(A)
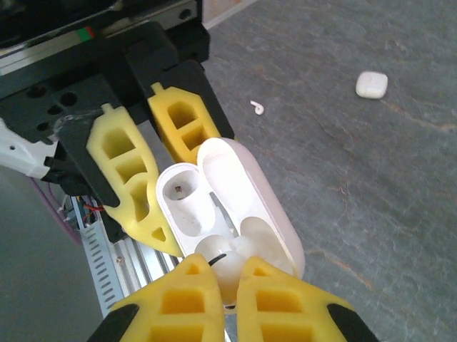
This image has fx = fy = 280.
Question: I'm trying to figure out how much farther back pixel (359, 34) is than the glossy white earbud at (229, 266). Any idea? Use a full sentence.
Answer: The distance from the camera to pixel (359, 34) exceeds that to the glossy white earbud at (229, 266) by 41.8 centimetres.

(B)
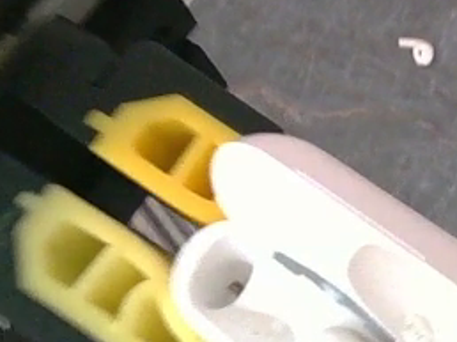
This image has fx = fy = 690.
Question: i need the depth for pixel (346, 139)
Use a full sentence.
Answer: Looking through the camera, pixel (346, 139) is about 50.4 centimetres away.

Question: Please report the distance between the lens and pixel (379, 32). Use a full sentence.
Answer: Measured from the camera, pixel (379, 32) is 51.5 centimetres away.

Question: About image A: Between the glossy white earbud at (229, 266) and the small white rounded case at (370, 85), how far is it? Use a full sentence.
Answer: The glossy white earbud at (229, 266) lies at a distance from the small white rounded case at (370, 85) of about 44.5 centimetres.

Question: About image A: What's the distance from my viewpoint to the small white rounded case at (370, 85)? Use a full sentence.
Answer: The camera is separated from the small white rounded case at (370, 85) by 44.0 centimetres.

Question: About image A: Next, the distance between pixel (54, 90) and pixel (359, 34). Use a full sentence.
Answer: The distance of pixel (54, 90) from pixel (359, 34) is about 55.0 centimetres.

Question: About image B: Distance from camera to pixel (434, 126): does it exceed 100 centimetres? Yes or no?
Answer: No.

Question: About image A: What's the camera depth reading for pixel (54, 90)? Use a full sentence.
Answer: From the lens, pixel (54, 90) is about 10.6 centimetres away.

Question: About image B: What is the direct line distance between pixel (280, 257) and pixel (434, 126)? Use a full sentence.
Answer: The distance of pixel (280, 257) from pixel (434, 126) is about 36.0 centimetres.

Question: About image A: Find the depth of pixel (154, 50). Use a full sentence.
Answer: From the lens, pixel (154, 50) is about 10.9 centimetres away.

